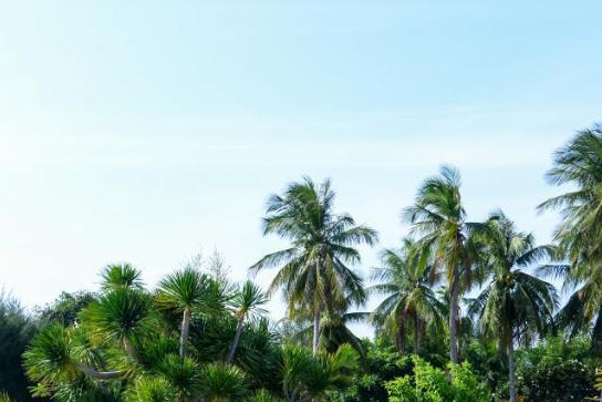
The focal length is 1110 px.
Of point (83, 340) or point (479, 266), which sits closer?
point (83, 340)

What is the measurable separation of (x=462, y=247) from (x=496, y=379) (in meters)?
10.3

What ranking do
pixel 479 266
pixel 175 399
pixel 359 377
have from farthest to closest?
pixel 479 266 > pixel 359 377 > pixel 175 399

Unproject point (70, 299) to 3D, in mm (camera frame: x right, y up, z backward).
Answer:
(-12902, -5493, -60898)

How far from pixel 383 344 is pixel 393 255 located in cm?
489

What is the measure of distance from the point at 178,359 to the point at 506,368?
4114 centimetres

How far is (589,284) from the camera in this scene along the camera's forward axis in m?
46.5

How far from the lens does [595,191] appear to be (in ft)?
149

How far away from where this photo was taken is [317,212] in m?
49.9

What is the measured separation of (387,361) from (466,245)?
8950mm

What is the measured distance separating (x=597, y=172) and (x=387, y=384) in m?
26.3

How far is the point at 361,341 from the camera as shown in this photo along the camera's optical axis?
182ft

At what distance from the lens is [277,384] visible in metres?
18.9

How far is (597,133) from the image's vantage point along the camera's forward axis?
47216 mm

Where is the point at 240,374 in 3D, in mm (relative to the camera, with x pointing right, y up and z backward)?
(-924, -2666, -16818)

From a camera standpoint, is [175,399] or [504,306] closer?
[175,399]

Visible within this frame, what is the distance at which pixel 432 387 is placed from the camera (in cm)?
2178

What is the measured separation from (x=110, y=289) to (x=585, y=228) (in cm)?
3076

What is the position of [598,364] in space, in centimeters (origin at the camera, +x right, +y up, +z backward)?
(1279, -711, -4849)

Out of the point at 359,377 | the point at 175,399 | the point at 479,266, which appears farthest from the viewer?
the point at 479,266

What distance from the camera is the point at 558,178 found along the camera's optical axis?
155 ft

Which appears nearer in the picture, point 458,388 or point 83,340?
point 83,340

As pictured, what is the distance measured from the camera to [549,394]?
5247 cm
